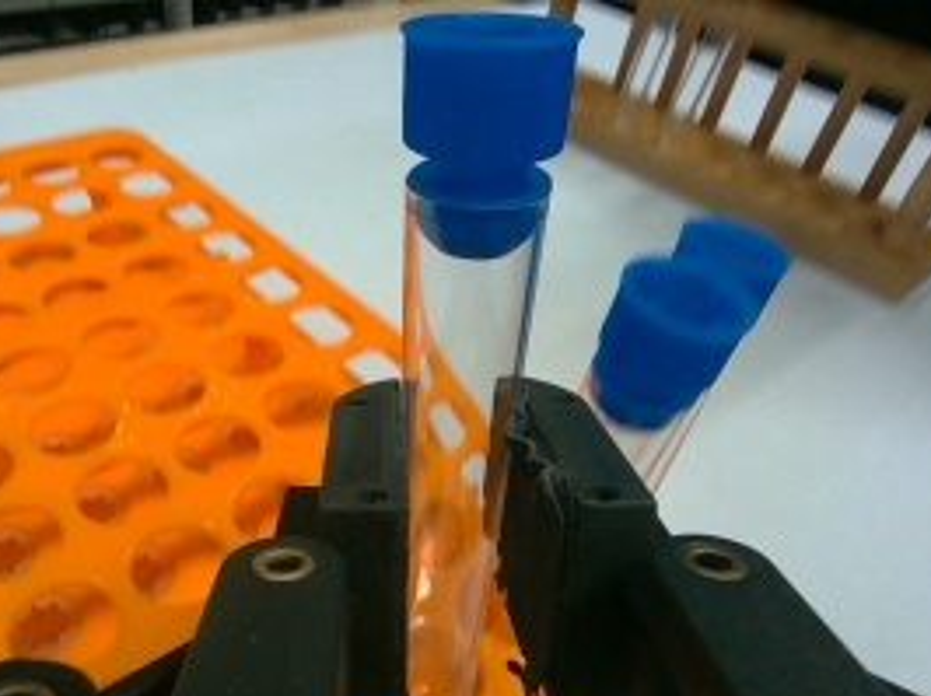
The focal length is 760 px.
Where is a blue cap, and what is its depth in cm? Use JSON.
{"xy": [684, 313], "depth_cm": 9.2}
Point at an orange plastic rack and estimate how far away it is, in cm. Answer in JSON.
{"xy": [75, 351], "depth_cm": 18.2}
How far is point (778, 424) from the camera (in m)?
0.266
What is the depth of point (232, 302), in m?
0.203
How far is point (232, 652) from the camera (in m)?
0.061
